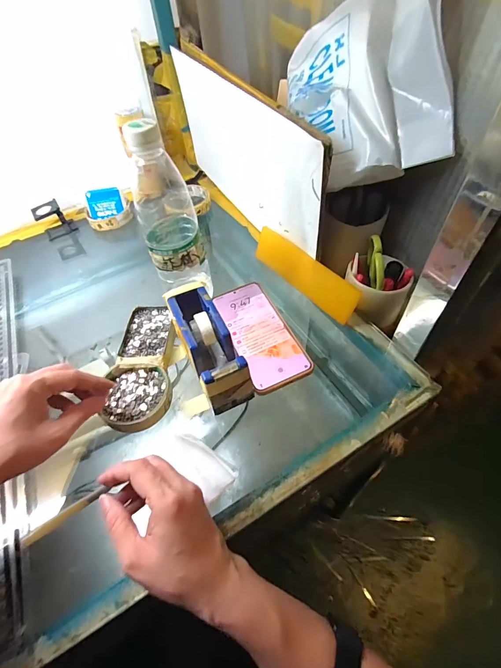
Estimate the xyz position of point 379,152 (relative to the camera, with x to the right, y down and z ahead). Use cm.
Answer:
(13.0, -18.4, 33.5)

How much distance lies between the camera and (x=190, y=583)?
0.24 m

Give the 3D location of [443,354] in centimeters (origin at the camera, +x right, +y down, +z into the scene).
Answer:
(24.0, 2.5, 41.1)

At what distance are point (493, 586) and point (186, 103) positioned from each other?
133.8 cm

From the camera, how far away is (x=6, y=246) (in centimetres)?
61.5

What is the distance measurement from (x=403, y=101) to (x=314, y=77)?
125 mm

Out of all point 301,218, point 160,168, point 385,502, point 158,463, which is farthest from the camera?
point 385,502

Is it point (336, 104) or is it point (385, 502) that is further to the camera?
point (385, 502)

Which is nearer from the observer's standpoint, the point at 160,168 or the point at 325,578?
the point at 160,168

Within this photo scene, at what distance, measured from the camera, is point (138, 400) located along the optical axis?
0.37m

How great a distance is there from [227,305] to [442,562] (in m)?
0.99

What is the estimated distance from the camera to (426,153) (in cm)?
33.0

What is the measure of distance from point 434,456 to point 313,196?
0.97 meters

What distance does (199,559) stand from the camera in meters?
0.25

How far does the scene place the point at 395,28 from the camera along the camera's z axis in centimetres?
32.3

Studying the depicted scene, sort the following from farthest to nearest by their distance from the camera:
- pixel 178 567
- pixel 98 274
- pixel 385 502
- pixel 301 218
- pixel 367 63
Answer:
pixel 385 502, pixel 98 274, pixel 301 218, pixel 367 63, pixel 178 567

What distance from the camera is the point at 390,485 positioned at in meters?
1.08

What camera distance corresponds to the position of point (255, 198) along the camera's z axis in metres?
0.52

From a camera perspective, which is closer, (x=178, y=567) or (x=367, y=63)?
(x=178, y=567)

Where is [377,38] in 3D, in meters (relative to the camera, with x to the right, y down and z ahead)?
(0.125, -0.290, 0.324)

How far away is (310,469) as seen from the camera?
1.072ft

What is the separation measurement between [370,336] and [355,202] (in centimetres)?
18.8

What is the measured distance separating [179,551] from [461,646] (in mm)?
1024
